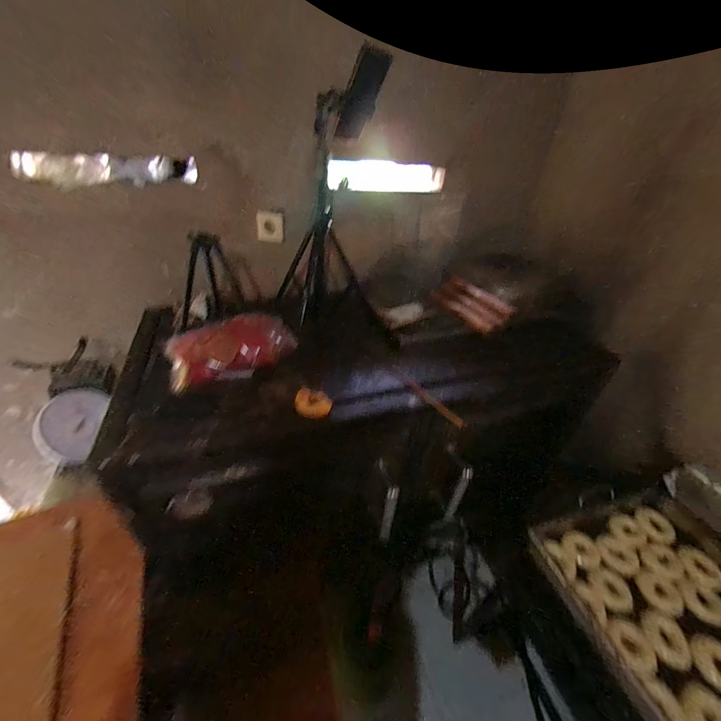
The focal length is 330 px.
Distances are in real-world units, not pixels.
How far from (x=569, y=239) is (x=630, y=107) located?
0.350 meters

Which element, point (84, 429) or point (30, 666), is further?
point (84, 429)

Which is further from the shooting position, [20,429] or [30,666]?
[20,429]

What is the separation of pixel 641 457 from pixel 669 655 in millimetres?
449

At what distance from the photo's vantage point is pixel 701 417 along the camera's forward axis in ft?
3.188

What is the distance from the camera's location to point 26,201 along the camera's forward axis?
826 millimetres

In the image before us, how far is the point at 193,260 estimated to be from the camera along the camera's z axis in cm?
72.0

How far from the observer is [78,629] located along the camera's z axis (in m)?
0.628

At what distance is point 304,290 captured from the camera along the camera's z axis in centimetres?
79.3

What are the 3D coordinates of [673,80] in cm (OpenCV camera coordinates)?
(74.6, -66.8, 77.7)

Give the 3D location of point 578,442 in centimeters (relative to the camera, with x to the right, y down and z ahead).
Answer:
(65.8, 24.7, 98.5)

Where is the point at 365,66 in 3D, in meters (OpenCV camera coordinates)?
(0.009, -0.586, 0.649)

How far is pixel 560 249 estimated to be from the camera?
3.626ft

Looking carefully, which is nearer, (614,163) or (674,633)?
(674,633)

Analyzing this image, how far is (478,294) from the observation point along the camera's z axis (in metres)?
0.927

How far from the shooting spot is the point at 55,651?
59.5 centimetres

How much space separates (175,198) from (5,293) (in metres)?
0.538

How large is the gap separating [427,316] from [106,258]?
0.992m

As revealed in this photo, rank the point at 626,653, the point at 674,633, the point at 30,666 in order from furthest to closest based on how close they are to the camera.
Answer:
the point at 674,633 → the point at 626,653 → the point at 30,666

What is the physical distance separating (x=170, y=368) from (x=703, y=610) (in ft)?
4.461

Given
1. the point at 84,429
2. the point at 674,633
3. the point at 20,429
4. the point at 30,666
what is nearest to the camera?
the point at 30,666

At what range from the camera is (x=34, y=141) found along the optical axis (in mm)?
718

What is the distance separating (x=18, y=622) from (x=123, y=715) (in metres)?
0.283
